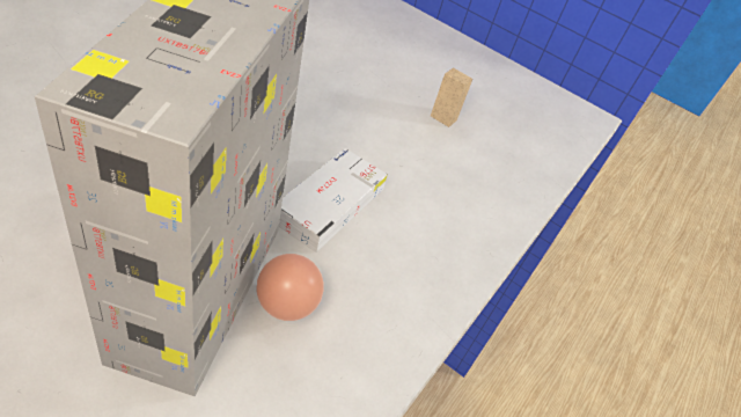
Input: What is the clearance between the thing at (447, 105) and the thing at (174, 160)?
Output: 28 cm
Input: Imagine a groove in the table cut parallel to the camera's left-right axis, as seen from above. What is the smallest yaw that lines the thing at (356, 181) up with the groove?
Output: 56 degrees
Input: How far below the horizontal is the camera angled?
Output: 46 degrees
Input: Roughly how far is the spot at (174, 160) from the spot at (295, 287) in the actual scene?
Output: 22 cm
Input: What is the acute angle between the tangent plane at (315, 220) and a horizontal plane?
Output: 0 degrees
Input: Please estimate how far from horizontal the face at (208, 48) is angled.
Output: 0 degrees
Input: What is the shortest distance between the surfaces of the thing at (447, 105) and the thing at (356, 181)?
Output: 15 cm
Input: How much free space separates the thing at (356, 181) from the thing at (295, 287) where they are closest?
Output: 4 cm
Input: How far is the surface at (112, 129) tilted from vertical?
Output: 1 degree
